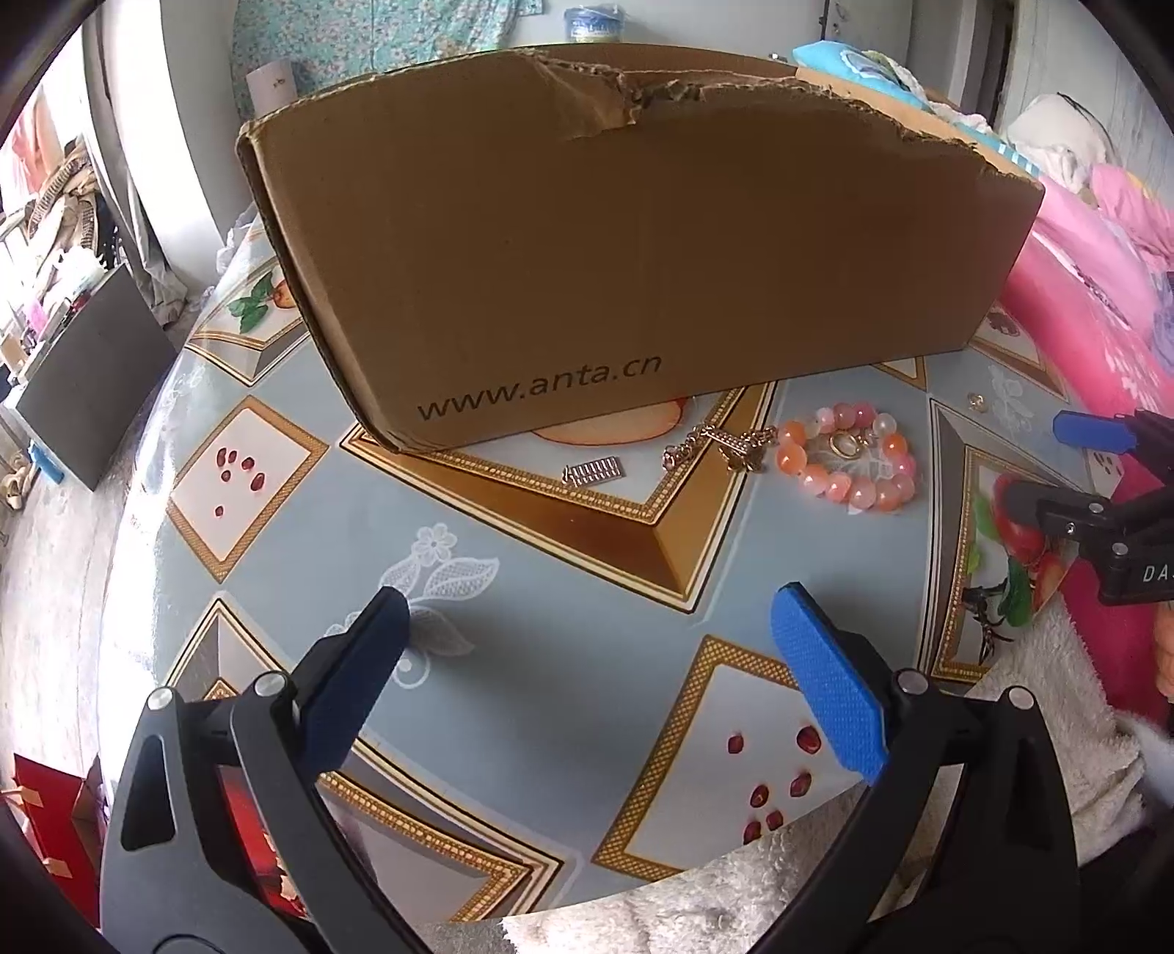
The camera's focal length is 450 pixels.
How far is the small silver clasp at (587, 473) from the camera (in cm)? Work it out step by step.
Actual size ~ 1.9 cm
Edge pixels: (562, 479), (622, 466)
Apparent size = sqrt((622 - 562)**2 + (479 - 466)**2) = 61 px
Distance from the camera = focal length * actual size / apparent size = 450 * 1.9 / 61 = 14.0 cm
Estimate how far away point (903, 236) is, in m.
0.11
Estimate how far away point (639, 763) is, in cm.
9.2
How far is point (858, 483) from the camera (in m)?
0.13
